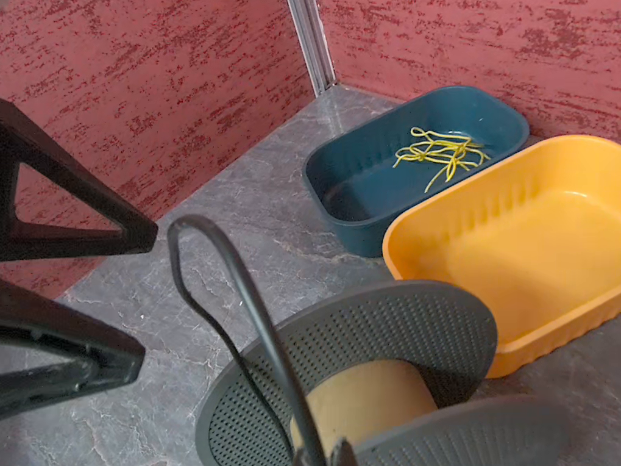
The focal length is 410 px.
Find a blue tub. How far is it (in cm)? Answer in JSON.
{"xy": [361, 191], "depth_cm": 54.8}
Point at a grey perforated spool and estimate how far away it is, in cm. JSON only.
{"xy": [454, 465], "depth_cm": 17.5}
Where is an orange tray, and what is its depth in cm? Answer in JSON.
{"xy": [564, 234], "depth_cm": 41.4}
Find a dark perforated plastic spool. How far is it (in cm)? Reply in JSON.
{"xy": [426, 323], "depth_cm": 23.0}
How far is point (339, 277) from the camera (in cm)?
47.1
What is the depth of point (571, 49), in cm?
44.9
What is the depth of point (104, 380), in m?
0.131
